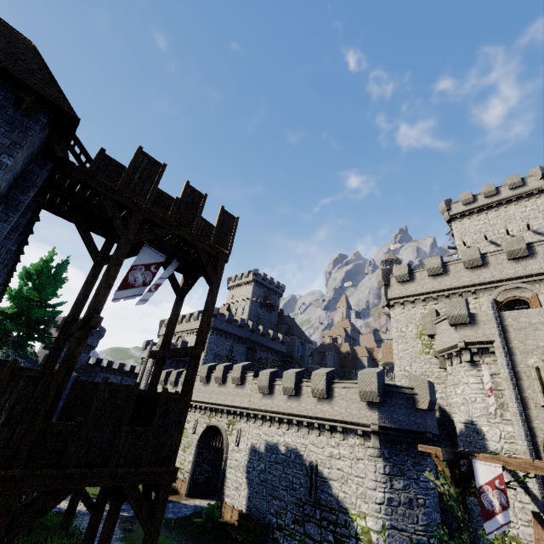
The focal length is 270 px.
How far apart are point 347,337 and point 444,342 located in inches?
2188

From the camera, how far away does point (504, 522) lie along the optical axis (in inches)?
338

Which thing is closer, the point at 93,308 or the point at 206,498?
the point at 93,308

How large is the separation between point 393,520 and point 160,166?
72.7 ft

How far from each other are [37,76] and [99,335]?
160ft

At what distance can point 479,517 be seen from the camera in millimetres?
16469

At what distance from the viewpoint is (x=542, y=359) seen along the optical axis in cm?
1659

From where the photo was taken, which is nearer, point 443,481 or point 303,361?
point 443,481

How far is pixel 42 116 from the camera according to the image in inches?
262

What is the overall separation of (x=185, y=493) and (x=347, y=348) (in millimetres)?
51522

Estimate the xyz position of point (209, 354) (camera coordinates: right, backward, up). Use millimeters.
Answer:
(-10623, -46250, -14092)

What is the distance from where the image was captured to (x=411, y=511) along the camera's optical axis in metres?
15.8

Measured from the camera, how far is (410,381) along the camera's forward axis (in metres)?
18.7

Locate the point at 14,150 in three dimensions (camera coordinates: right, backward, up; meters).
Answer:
(-5.78, -6.09, 2.73)

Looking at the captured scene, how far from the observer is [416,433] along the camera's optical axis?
1723 cm

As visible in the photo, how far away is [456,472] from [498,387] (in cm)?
1079

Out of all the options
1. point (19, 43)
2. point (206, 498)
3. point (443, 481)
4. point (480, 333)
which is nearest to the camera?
point (19, 43)

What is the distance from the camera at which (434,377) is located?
23.0 metres

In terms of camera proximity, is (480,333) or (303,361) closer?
(480,333)

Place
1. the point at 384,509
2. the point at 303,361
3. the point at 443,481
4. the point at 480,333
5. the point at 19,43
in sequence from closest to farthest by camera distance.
the point at 19,43
the point at 443,481
the point at 384,509
the point at 480,333
the point at 303,361

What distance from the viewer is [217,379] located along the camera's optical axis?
96.6 feet

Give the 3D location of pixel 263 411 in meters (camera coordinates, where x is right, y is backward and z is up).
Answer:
(-0.79, -24.02, -12.35)

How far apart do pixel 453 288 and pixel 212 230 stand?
23.0 metres
